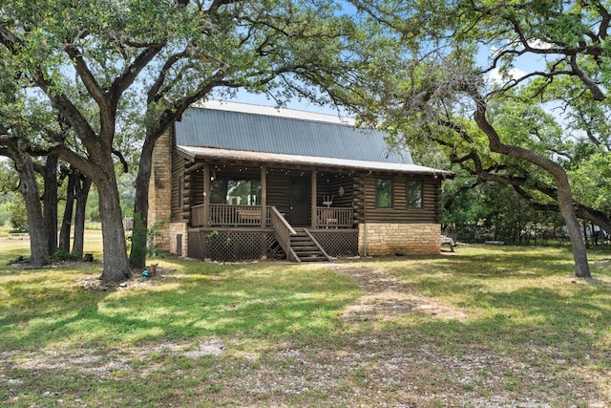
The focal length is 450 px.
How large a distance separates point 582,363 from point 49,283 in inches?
451

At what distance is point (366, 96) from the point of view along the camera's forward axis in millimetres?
13812

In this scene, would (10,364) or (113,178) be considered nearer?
(10,364)

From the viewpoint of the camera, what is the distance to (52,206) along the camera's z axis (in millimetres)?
17266

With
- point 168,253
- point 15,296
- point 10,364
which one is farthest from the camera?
point 168,253

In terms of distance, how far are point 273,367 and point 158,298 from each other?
501 cm

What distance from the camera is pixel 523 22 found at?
1247cm

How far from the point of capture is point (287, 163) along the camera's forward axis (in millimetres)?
17453

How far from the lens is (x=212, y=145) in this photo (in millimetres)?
19703

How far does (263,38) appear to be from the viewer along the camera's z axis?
1303cm

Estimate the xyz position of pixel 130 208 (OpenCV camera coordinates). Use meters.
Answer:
(-6.08, 0.17, 15.52)

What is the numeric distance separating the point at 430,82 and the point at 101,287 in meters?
9.90

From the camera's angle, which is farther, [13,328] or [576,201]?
[576,201]

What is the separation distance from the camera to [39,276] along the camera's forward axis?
12.6m

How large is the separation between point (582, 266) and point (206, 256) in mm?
12176

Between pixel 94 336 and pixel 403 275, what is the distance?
8.55 metres

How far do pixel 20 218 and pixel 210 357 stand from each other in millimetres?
45554

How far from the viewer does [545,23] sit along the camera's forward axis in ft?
32.3

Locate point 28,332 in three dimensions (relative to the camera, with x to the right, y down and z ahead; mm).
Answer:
(-4216, 1959, 6797)

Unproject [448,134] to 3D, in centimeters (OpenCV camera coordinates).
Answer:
(571, -279, 1789)

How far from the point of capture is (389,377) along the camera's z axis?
474cm

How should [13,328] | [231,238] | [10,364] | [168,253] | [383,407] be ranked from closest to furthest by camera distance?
[383,407]
[10,364]
[13,328]
[231,238]
[168,253]

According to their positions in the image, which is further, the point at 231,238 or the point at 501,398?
the point at 231,238
